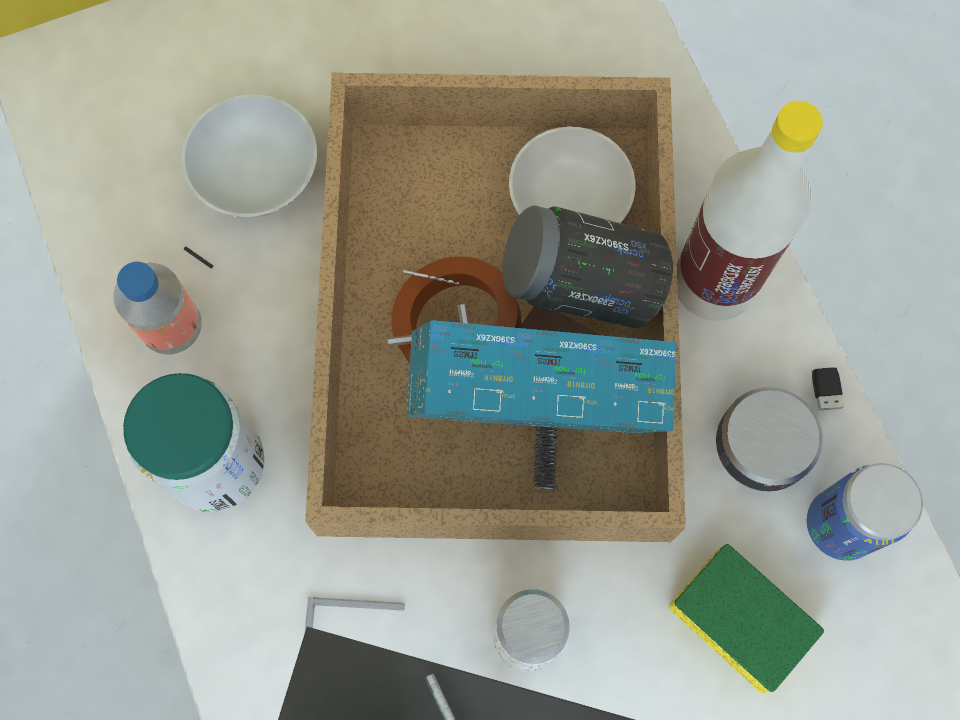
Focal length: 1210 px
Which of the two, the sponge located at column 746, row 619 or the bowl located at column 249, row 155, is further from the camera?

The bowl, I'd say.

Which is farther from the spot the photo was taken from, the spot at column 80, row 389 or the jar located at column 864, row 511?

The spot at column 80, row 389 is deeper.

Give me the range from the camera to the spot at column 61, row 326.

The depth is 1.755 m.

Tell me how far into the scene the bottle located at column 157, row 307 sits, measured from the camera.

I'd estimate 0.986 m.

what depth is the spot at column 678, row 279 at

That's 1.067 m.

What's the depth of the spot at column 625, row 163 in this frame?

That's 1.090 m.

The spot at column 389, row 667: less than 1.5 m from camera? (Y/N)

Y

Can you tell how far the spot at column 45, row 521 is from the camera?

It's 1.672 m away.

